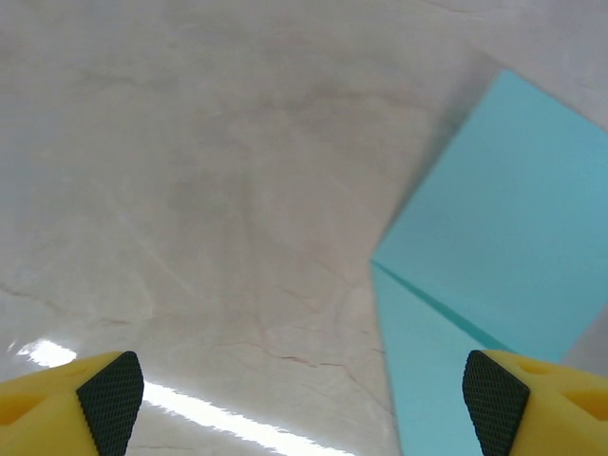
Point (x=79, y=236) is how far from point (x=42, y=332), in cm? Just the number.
3.8
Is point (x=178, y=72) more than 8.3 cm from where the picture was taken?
Yes
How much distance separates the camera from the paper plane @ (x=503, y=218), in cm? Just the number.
17.6
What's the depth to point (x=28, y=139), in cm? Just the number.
13.0
